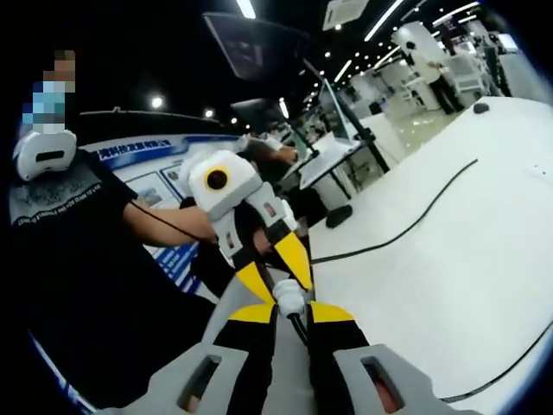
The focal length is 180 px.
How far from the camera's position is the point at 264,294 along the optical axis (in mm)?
152

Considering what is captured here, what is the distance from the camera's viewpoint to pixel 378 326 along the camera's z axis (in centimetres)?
21.2

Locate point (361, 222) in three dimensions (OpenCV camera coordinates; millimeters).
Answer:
(208, 21, 465)

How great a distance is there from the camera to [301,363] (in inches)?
9.34

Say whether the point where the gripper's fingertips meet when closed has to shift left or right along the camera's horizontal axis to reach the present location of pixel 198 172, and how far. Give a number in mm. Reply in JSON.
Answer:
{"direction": "left", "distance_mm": 87}

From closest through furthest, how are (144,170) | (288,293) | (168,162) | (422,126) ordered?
(288,293) → (144,170) → (168,162) → (422,126)

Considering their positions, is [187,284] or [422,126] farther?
[422,126]

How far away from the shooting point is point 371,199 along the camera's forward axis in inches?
20.29

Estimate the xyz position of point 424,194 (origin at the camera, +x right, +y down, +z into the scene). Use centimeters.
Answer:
(34.3, -5.1, 35.1)

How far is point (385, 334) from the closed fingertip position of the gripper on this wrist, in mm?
193

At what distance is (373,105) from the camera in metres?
3.759

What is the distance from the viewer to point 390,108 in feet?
11.970

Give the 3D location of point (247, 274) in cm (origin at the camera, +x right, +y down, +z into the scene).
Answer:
(-3.4, 5.5, 16.1)

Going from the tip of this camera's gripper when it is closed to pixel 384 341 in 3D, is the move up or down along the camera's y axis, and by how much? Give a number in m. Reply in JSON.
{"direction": "down", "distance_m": 0.117}

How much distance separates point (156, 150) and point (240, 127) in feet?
7.277

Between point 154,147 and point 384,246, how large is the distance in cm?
248.2

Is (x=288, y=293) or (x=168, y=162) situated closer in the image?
(x=288, y=293)

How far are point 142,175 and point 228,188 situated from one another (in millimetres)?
1988

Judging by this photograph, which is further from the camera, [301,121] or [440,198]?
[301,121]

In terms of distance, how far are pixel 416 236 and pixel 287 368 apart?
1.113 feet

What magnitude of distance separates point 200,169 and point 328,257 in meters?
0.382

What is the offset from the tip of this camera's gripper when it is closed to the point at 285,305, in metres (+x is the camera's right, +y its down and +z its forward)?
(-0.003, -0.002, -0.015)

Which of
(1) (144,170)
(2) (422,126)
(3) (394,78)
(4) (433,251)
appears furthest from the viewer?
(3) (394,78)

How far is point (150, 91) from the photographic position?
1.355 meters

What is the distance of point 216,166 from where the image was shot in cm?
16.3

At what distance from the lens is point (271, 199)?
0.190 meters

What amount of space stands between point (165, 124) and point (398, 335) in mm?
2884
